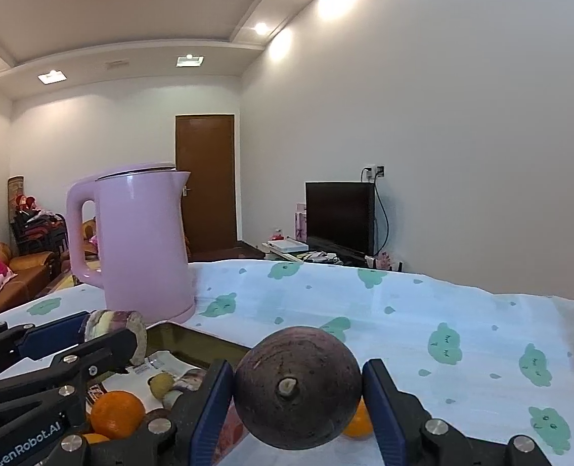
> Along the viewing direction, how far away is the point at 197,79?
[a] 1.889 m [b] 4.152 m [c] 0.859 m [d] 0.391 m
[b]
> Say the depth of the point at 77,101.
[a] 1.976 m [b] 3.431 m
[b]
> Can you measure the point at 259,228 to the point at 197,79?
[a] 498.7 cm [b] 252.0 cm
[b]
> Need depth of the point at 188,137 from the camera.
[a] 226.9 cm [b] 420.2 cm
[b]
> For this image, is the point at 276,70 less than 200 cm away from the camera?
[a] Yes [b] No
[b]
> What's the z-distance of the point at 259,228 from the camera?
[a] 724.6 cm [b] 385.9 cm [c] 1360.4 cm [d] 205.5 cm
[b]
